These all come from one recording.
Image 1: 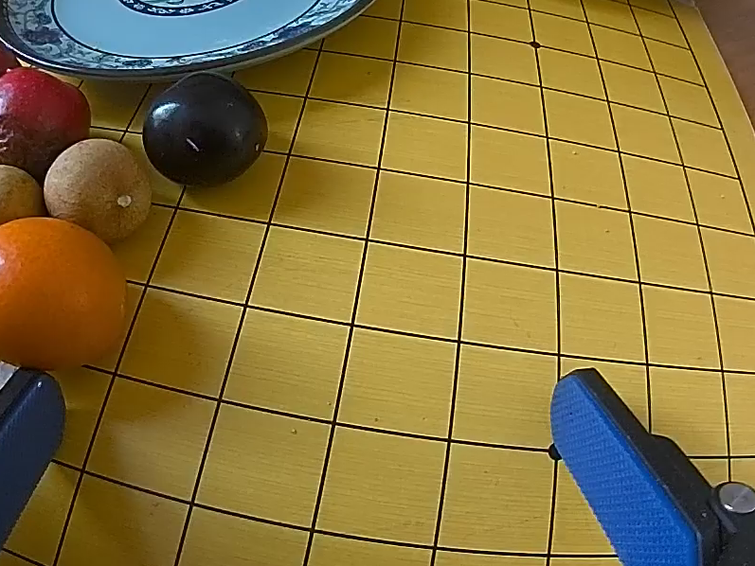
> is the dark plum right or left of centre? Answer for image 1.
Left
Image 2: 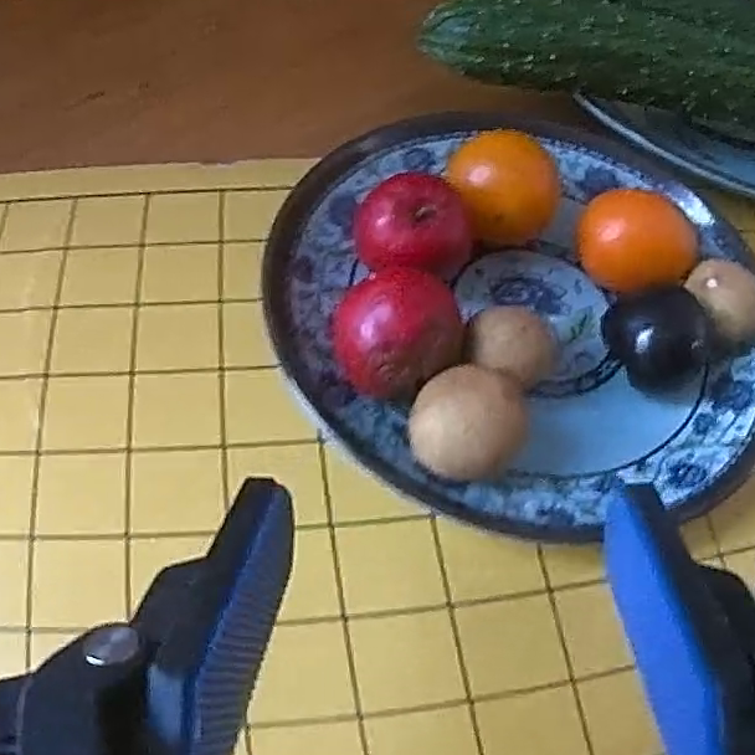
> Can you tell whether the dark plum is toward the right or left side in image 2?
Right
